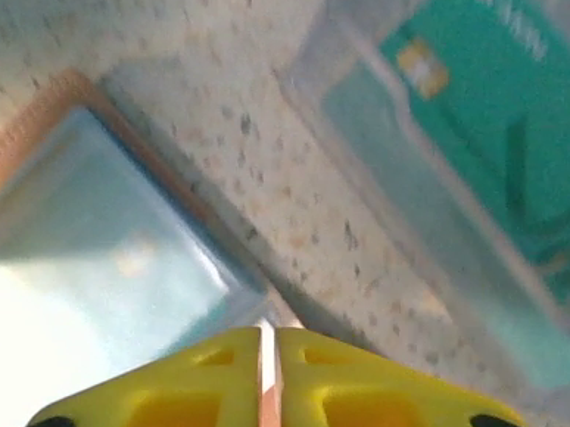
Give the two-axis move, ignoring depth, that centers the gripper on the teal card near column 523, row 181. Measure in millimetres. Slide 54 millimetres right and 11 millimetres up.
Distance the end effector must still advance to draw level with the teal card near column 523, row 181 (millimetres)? 38 millimetres or so.
